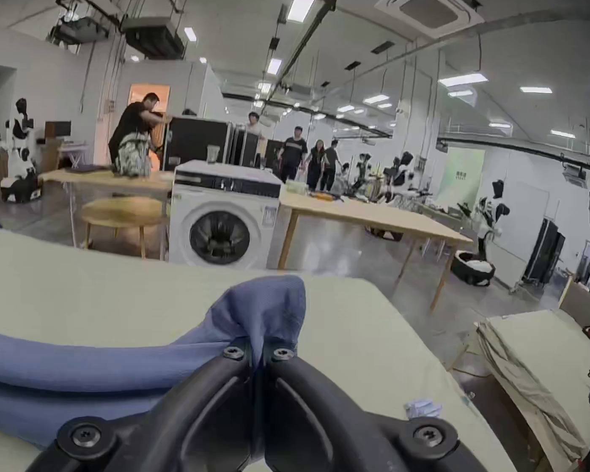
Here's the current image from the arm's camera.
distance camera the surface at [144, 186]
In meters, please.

1.144 meters or so.

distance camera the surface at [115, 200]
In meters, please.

1.651 meters or so.

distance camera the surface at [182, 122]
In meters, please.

2.550 meters or so.

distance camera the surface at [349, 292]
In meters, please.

0.889 meters or so.

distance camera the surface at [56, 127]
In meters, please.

2.867 meters or so.

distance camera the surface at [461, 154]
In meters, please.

4.112 meters or so.

